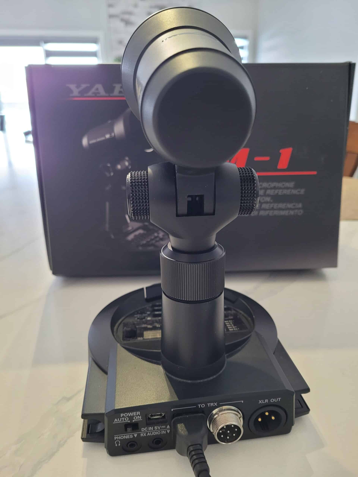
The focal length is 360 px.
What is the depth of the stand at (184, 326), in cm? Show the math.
Edges: (197, 167), (197, 468)
Physical size ≈ 20.7 cm
Size in the image = 468 − 167 = 301 px
Distance = focal length × physical size ÷ size in the image = 360 × 20.7 ÷ 301 = 24.8 cm
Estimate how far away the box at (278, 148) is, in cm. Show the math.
Edges: (35, 167), (344, 165)
Physical size ≈ 37.2 cm
Size in the image = √((344 − 35)² + (167 − 165)²) = 309 px
Distance = focal length × physical size ÷ size in the image = 360 × 37.2 ÷ 309 = 43.3 cm
